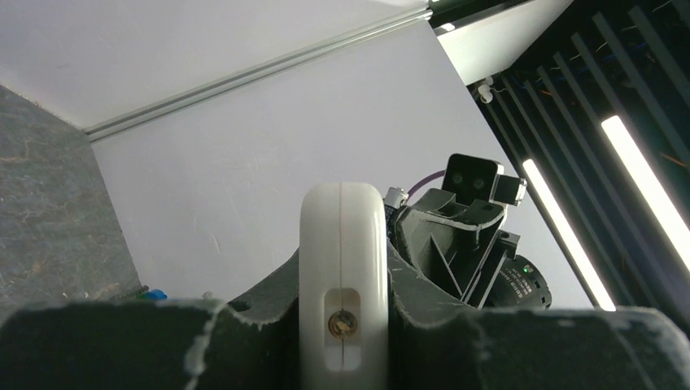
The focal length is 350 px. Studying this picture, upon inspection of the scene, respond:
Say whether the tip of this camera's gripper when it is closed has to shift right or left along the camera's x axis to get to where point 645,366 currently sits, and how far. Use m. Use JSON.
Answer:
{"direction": "right", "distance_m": 0.027}

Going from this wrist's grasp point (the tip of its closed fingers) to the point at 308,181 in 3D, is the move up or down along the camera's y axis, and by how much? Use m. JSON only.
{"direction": "up", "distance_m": 0.053}

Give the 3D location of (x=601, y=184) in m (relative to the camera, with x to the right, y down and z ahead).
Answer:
(1.520, -0.063, 2.100)

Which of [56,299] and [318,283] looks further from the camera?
[56,299]

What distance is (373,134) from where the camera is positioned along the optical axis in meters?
0.912

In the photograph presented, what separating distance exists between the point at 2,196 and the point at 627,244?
2.664 meters

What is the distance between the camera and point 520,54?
7.126 ft

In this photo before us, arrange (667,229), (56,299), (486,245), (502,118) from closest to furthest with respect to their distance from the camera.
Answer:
(486,245) < (56,299) < (667,229) < (502,118)

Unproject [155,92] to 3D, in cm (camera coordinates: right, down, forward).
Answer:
(-45.9, -24.3, 82.0)

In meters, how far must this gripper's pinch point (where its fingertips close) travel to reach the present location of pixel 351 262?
0.076

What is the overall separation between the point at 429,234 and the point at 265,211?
703 millimetres

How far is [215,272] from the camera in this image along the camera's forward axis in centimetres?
80.4

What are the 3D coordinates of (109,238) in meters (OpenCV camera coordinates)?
(-0.489, 0.088, 0.704)

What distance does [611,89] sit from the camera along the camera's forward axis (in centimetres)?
176.2

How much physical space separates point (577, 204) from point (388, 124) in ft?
6.234

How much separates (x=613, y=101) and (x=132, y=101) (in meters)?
2.102

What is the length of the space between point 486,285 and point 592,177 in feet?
7.768

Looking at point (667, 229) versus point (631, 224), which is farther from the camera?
point (631, 224)

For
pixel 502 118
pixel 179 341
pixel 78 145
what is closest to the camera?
pixel 179 341

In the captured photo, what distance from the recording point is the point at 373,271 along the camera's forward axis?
0.074 metres

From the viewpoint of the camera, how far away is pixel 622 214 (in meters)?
1.970

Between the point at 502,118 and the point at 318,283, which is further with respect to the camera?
the point at 502,118

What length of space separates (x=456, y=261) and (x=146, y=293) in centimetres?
67.4

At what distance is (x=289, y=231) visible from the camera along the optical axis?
33.12 inches

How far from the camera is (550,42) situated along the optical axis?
199.1 cm

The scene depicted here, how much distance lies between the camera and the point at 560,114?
219.2 centimetres

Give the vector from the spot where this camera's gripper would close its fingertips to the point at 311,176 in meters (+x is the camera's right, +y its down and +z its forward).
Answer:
(-0.095, -0.066, 0.726)
